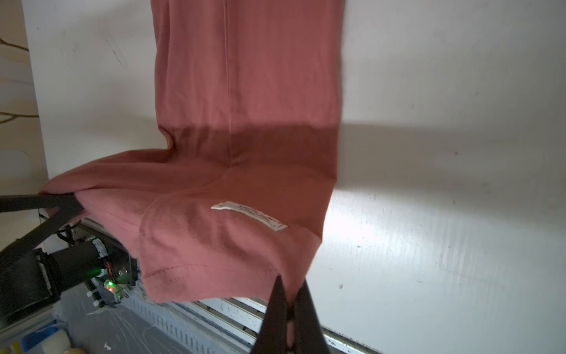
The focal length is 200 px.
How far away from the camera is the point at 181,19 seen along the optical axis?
0.21 metres

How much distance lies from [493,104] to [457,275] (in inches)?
4.58

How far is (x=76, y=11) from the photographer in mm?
303

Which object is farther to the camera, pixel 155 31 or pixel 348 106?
pixel 155 31

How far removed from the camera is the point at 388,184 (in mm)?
159

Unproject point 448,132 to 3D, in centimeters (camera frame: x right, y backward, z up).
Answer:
(11.4, -14.0, 2.7)

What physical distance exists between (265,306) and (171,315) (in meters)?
0.18

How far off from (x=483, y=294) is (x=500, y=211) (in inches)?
2.33

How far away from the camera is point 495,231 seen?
13.7cm

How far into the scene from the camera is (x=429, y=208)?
0.15 metres

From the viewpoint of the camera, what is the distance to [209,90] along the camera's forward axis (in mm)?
209

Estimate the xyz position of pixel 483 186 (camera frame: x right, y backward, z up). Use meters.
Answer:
(0.135, -0.136, -0.009)

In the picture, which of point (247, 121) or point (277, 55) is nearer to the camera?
point (277, 55)

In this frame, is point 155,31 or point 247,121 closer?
point 247,121

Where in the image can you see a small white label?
(249, 214)

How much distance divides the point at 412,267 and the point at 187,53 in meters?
0.29

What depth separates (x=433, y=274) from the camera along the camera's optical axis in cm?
15.5

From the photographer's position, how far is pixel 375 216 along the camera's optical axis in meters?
0.17
